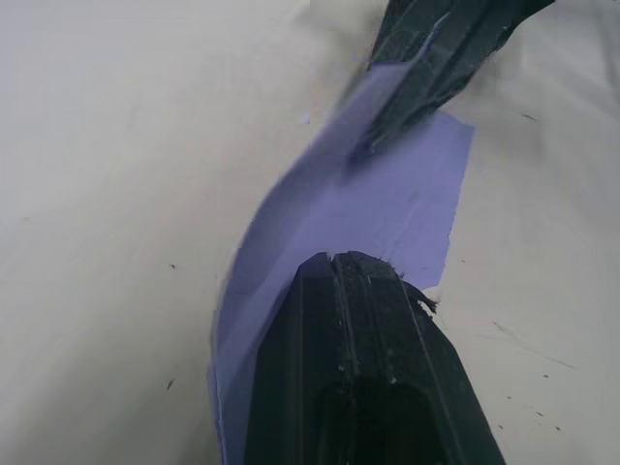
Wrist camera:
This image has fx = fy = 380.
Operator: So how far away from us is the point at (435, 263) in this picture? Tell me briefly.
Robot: Roughly 10.8 cm from the viewpoint.
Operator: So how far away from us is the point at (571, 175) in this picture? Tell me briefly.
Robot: Roughly 13.7 cm from the viewpoint.
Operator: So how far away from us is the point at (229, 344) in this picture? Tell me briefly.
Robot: Roughly 8.1 cm from the viewpoint.
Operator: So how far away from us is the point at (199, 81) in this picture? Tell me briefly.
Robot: Roughly 12.6 cm from the viewpoint.
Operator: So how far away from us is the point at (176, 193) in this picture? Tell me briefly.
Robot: Roughly 10.3 cm from the viewpoint.
